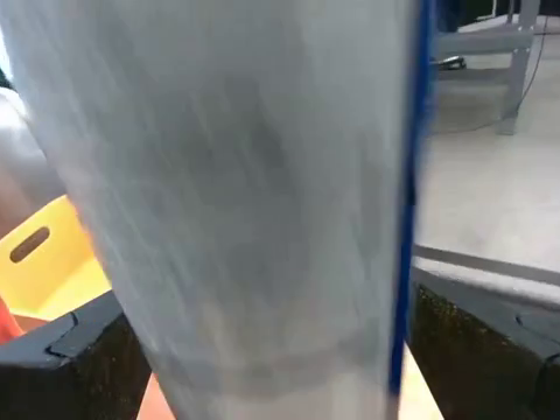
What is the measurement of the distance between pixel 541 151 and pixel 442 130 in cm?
55.9

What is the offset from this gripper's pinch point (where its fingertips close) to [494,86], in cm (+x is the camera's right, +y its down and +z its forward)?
(155.4, -91.8, 277.8)

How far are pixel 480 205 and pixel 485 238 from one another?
0.804 feet

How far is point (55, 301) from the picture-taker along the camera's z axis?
364 mm

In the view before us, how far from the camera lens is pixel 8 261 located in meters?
0.345

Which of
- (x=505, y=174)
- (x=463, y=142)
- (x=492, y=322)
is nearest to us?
(x=492, y=322)

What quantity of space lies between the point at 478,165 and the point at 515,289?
2.023 meters

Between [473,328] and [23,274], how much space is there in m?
0.404

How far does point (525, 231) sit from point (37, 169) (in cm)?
173.9

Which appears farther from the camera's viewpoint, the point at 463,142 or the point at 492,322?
the point at 463,142

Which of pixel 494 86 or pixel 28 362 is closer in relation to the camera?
pixel 28 362

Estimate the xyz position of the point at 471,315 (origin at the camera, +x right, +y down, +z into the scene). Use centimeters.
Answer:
(3.9, 2.2, 8.1)

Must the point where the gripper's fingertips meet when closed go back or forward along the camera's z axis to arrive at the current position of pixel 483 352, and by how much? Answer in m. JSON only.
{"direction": "back", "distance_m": 0.032}

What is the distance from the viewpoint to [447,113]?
2694mm

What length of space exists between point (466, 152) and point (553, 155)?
39.6 cm

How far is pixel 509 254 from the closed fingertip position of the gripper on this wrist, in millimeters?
1647

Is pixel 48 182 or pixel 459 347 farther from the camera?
pixel 48 182

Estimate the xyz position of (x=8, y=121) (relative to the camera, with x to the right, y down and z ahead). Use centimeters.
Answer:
(-28.3, -9.2, 37.1)

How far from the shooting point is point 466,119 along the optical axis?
8.443 feet

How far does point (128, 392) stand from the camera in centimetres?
7.7

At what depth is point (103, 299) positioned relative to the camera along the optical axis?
7.7 cm

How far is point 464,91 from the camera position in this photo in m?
2.957

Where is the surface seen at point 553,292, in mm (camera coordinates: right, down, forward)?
(187, 57, 273)

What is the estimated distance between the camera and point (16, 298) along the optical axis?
1.135ft

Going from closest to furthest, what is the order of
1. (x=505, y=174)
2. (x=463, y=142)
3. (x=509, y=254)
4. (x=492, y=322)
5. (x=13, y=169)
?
(x=492, y=322) < (x=13, y=169) < (x=509, y=254) < (x=505, y=174) < (x=463, y=142)

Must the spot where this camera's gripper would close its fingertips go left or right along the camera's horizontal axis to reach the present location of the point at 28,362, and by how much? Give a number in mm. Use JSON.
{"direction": "left", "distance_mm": 38}

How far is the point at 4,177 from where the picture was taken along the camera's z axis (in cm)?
36.8
